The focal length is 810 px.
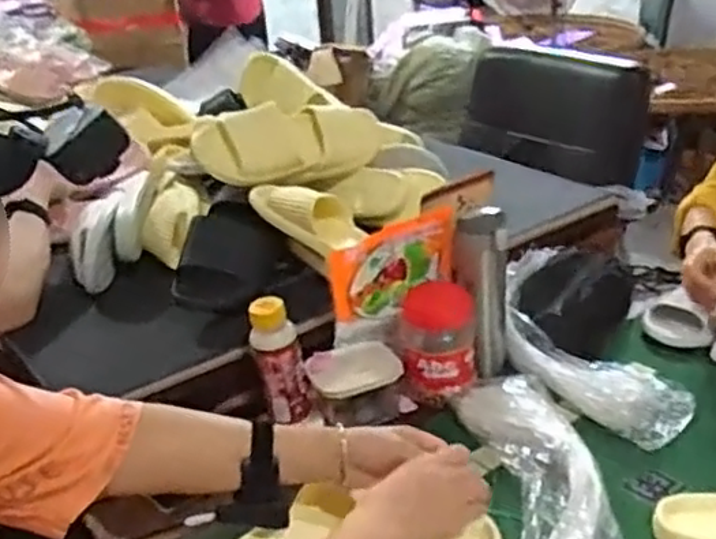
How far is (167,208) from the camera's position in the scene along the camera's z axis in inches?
46.49

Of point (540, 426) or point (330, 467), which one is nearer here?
point (330, 467)

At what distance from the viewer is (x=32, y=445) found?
67.9cm

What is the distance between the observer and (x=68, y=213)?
1.25 metres

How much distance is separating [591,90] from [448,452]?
1.12 meters

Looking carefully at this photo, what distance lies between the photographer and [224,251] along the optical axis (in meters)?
1.08

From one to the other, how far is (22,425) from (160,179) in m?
0.67

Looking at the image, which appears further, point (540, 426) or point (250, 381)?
point (250, 381)

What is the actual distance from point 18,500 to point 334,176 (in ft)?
2.23

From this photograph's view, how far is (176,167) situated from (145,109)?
272 millimetres

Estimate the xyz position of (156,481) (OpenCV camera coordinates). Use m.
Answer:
(-0.177, 0.186, 0.723)

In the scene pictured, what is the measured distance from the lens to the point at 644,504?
0.80 m

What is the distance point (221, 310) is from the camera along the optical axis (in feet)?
3.34

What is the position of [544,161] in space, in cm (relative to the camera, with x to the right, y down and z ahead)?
(39.7, -22.7, 170.5)

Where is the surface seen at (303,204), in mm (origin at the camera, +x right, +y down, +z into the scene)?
(-71, -86, 1083)

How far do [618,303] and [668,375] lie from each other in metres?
0.19

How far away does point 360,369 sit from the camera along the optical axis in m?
1.00

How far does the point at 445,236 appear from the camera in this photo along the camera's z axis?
1.00 m

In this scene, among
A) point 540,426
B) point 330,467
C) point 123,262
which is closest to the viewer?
point 330,467

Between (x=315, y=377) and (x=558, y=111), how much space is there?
982 millimetres

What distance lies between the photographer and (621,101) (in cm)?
157.5

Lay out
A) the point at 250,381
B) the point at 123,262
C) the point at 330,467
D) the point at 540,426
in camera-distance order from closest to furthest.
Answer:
the point at 330,467
the point at 540,426
the point at 250,381
the point at 123,262
